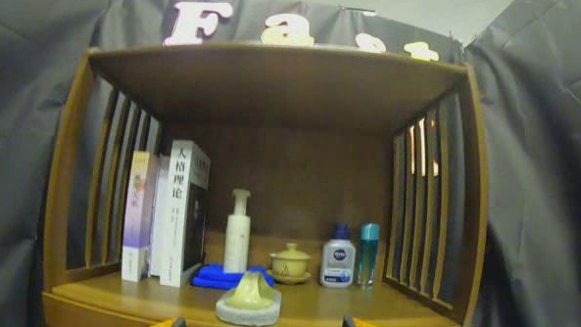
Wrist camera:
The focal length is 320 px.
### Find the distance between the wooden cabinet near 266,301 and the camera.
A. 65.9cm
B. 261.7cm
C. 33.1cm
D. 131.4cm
C.

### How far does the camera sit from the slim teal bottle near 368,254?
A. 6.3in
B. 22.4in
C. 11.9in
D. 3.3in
B.

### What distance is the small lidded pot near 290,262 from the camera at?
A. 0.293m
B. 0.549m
B.

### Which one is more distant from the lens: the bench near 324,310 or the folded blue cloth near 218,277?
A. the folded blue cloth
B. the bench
A.

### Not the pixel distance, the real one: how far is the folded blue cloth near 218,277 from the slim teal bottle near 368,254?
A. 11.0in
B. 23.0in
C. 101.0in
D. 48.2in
A.

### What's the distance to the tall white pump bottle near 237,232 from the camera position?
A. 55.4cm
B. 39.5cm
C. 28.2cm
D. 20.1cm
A.

